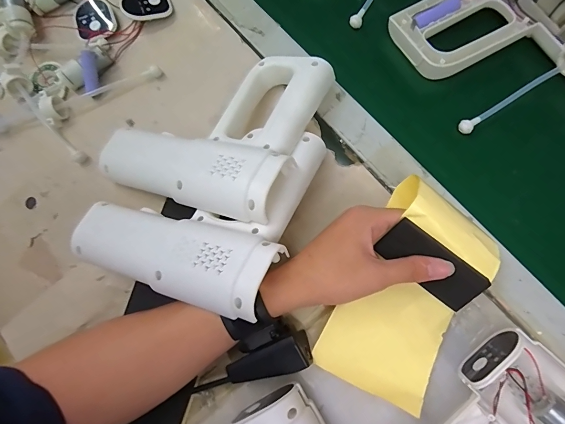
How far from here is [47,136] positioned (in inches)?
15.89

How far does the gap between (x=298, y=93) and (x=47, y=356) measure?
31.2 cm

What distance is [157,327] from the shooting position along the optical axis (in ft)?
0.95

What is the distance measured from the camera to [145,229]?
0.32 m

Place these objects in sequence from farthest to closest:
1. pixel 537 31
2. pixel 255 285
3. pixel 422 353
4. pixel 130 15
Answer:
pixel 130 15 > pixel 537 31 > pixel 422 353 > pixel 255 285

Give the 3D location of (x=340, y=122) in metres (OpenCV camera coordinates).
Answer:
(0.064, -0.097, 0.355)

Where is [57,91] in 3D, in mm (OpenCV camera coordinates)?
(-270, -146, 417)

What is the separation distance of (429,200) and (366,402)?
18.1cm

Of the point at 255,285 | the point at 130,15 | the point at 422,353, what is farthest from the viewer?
the point at 130,15

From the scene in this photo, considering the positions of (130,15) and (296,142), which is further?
(130,15)

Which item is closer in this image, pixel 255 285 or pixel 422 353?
pixel 255 285

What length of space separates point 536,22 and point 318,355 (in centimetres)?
40.4

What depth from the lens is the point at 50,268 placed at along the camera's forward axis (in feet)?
1.24

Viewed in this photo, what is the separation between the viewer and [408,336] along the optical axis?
294 millimetres

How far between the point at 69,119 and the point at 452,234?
1.433 ft

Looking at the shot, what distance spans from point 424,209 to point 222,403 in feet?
0.84

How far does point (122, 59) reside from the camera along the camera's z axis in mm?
422

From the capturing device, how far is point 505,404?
0.28 m

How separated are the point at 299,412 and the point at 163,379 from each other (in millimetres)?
116

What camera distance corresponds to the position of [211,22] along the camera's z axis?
1.343 feet

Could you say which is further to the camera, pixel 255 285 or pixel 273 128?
pixel 273 128

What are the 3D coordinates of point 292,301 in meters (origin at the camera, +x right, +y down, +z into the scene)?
(0.009, 0.071, 0.276)

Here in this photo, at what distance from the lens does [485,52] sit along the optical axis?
0.35 meters
